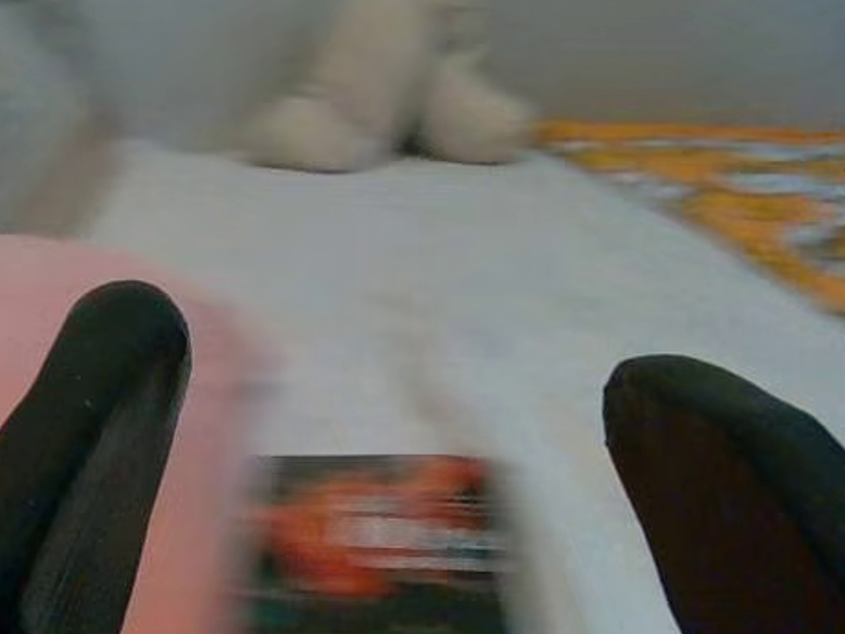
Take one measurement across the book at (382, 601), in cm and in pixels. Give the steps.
Physical span ≈ 12.7 cm
Edges: (248, 601), (501, 601)
Span in the image = 501 - 248 = 253 px
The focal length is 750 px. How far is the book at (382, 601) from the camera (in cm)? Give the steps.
Distance = focal length * physical span / span in the image = 750 * 12.7 / 253 = 37.6 cm
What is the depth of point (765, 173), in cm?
121.9
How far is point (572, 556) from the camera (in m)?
0.411
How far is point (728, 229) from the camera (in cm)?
94.5
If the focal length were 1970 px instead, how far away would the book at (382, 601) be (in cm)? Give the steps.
Distance = focal length * physical span / span in the image = 1970 * 12.7 / 253 = 98.9 cm
